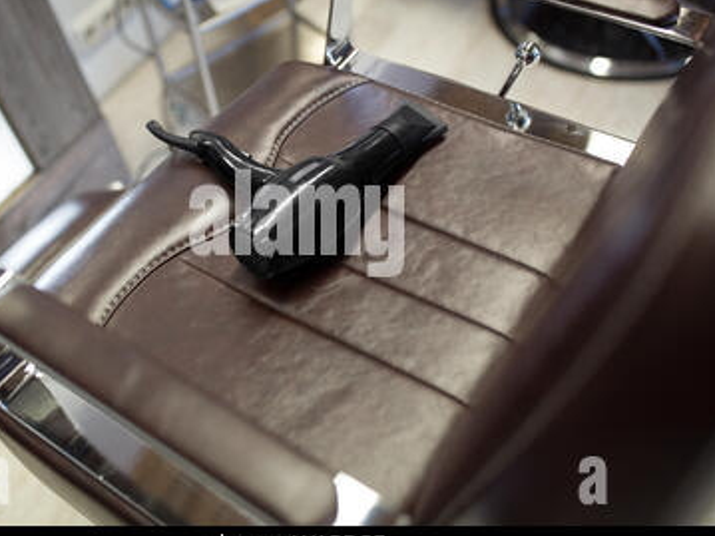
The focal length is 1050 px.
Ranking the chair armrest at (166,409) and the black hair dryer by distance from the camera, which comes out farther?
the black hair dryer

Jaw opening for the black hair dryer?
0.086 metres

